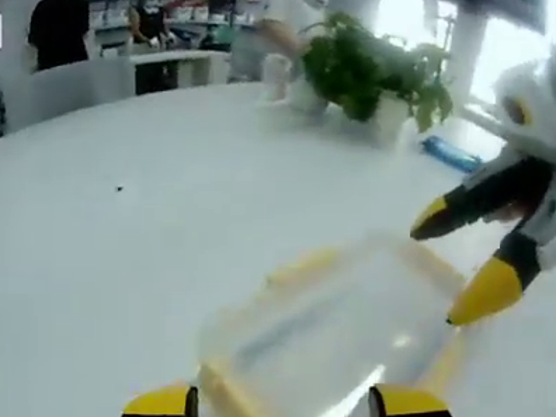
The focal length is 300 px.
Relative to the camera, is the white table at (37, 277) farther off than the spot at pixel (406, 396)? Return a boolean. true
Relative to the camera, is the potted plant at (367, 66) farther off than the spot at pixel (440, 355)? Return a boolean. true
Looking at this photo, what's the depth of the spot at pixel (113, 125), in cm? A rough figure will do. 59cm.
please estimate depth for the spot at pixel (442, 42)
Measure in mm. I'd say 1810mm.
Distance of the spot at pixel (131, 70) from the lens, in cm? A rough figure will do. Depth: 84cm.
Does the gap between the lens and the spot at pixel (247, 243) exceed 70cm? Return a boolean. false
